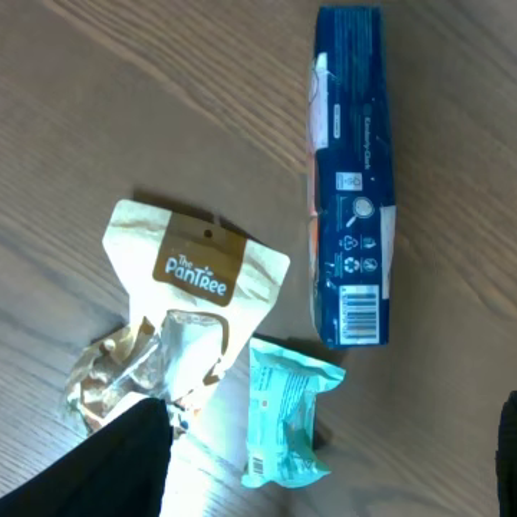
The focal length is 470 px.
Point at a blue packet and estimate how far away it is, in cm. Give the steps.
Position in the image: (349, 188)
Opposite edges: (310, 177), (393, 176)
Apparent size = sqrt((393 - 310)**2 + (177 - 176)**2) = 83 px
Physical size ~ 6.7 cm
Distance from the camera = focal length * physical size / apparent size = 470 * 6.7 / 83 = 37.9 cm
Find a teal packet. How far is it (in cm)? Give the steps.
Position in the image: (289, 375)
Opposite edges: (289, 487), (297, 353)
Apparent size = sqrt((297 - 289)**2 + (487 - 353)**2) = 134 px
Physical size ~ 11.2 cm
Distance from the camera = focal length * physical size / apparent size = 470 * 11.2 / 134 = 39.3 cm
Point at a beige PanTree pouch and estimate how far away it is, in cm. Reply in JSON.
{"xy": [200, 275], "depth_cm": 38.1}
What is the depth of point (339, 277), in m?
0.363
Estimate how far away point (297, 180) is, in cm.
43.1
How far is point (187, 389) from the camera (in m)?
0.411
